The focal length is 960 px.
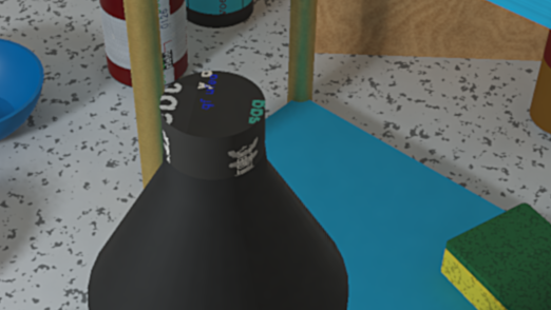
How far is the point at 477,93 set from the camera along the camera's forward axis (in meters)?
0.773

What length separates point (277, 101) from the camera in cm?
76.1

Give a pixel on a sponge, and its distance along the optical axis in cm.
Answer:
(543, 293), 56.9 cm

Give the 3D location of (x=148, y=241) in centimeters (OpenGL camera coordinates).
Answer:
(-3.8, -2.6, -29.1)

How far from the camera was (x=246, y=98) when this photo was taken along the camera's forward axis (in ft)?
0.901

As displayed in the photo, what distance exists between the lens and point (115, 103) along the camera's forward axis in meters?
0.756

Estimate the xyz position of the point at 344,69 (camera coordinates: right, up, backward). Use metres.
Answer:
(0.057, 0.071, -0.794)

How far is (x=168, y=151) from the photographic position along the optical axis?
0.275 meters

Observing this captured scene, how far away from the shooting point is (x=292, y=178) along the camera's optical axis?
26.75 inches

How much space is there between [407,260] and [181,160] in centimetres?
37.7

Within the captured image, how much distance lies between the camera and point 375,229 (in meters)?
0.645

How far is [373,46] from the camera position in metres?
0.803
